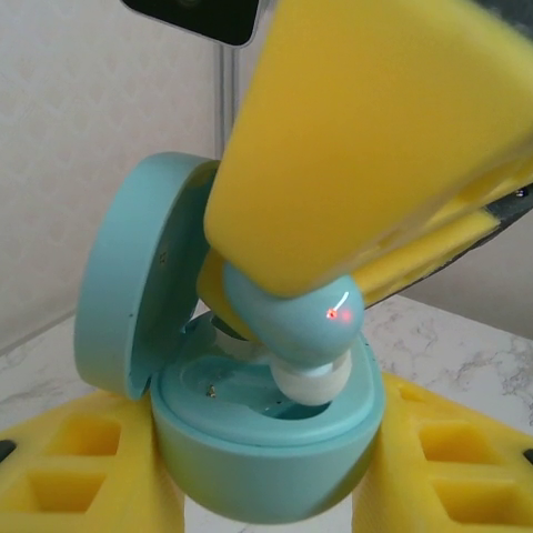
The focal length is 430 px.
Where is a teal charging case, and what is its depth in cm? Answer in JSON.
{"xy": [264, 450], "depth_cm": 5.6}
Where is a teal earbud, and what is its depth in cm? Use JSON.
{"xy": [294, 317], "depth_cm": 5.2}
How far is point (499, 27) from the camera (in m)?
0.040
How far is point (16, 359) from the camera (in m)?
0.555
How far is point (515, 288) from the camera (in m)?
0.687
